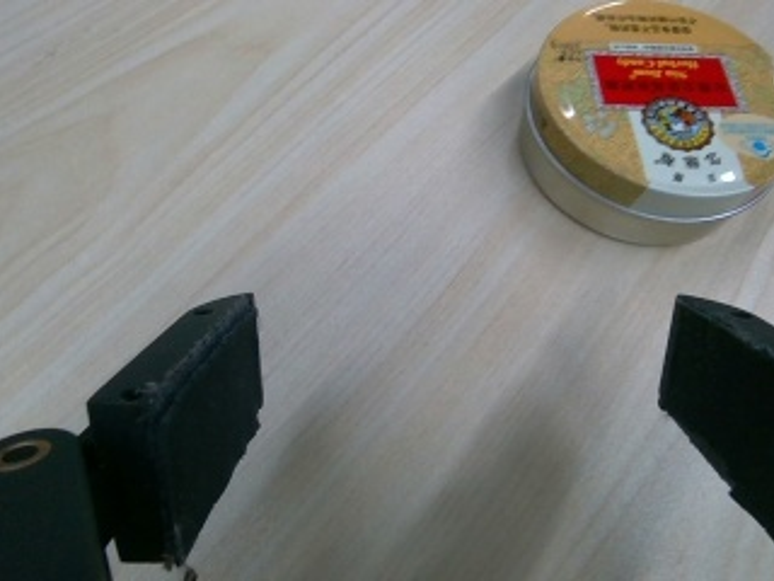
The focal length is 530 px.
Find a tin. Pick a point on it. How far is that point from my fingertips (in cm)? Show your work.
Where the fingertips would meet: pixel (460, 325), depth ≈ 11.4 cm
Tin: pixel (661, 117), depth ≈ 13.3 cm
Forward = object depth − fingertip depth = 13.3 − 11.4 = 1.9 cm
Right of the fingertips ≈ 5.3 cm
Down from the fingertips ≈ -5.2 cm
Straight-line distance = √(forward² + right² + down²) = √(1.9² + 5.3² + (-5.2)²) = 7.7 cm
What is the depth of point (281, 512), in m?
0.11
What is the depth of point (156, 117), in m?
0.15
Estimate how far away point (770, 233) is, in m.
0.15
